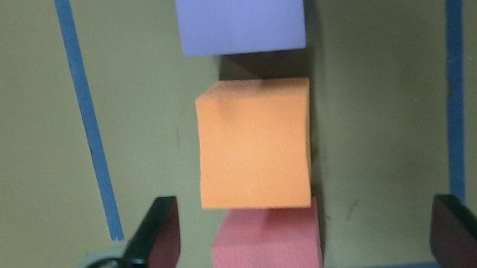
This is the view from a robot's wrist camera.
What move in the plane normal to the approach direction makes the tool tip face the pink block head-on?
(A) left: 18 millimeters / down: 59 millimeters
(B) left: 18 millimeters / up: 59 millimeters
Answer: A
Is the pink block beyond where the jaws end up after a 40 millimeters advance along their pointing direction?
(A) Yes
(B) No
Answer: A
